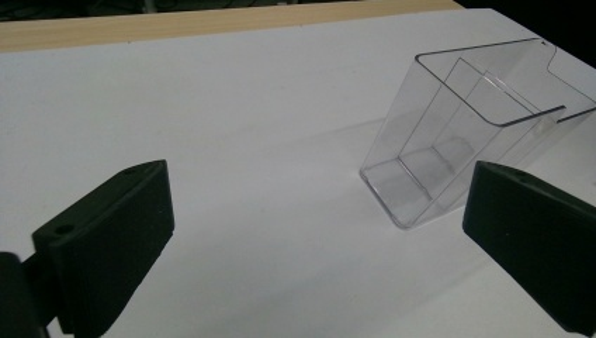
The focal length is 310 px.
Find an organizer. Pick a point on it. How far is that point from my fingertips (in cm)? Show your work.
Where the fingertips would meet: pixel (324, 189), depth ≈ 11.4 cm
Organizer: pixel (482, 102), depth ≈ 22.9 cm
Forward = object depth - fingertip depth = 22.9 - 11.4 = 11.5 cm
Right of the fingertips ≈ 13.0 cm
Down from the fingertips ≈ -5.8 cm
Straight-line distance = √(forward² + right² + down²) = √(11.5² + 13.0² + (-5.8)²) = 18.3 cm
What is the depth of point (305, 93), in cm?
29.9
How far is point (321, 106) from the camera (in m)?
0.291
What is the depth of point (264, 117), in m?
0.269
